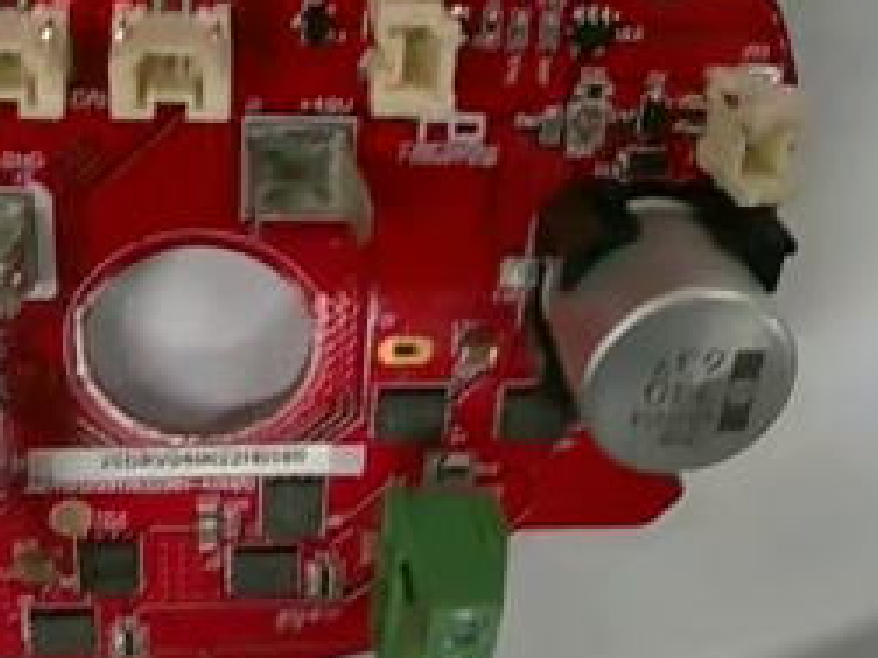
Give your best guess for how wide the silver cylindrical component located at (666, 344) is. -> 1.5 centimetres
I'd like the distance from the camera to the silver cylindrical component located at (666, 344). -> 9.6 centimetres
